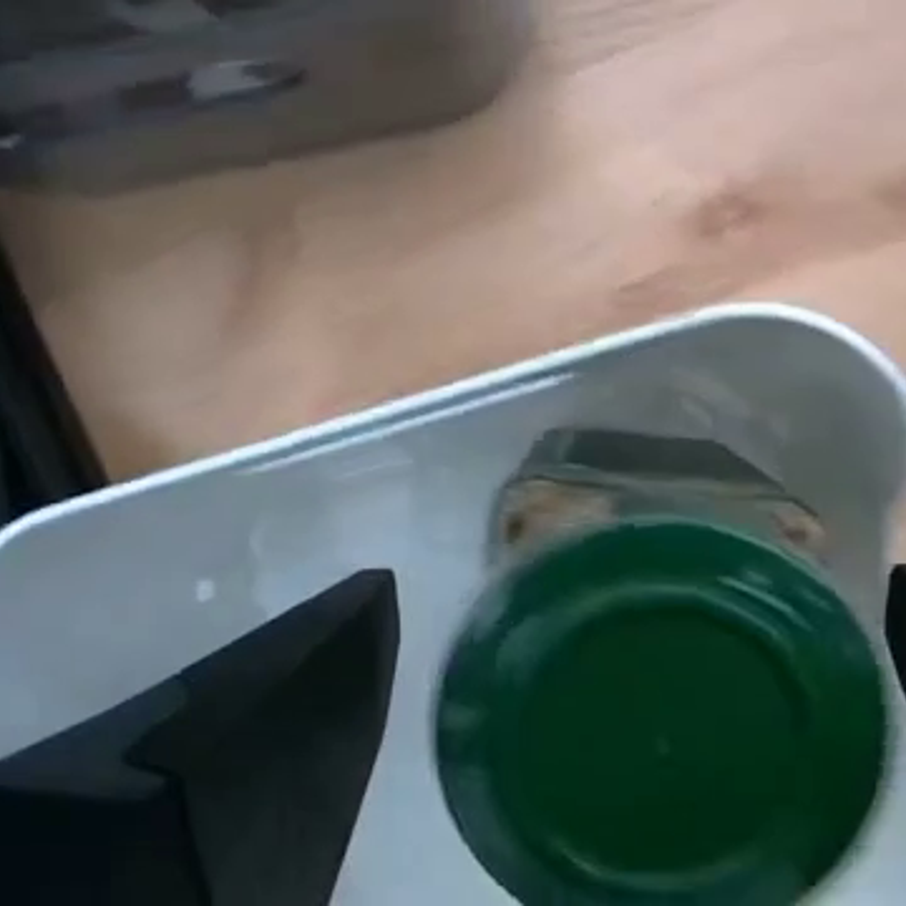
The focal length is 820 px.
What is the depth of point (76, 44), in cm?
18.2
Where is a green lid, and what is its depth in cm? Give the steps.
Pixel: (663, 721)
Opposite edges: (439, 712), (884, 712)
Apparent size = 884 - 439 = 445 px
Physical size: about 4.6 cm
Depth = focal length * physical size / apparent size = 820 * 4.6 / 445 = 8.5 cm
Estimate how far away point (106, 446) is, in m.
0.195
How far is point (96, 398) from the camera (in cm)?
19.4
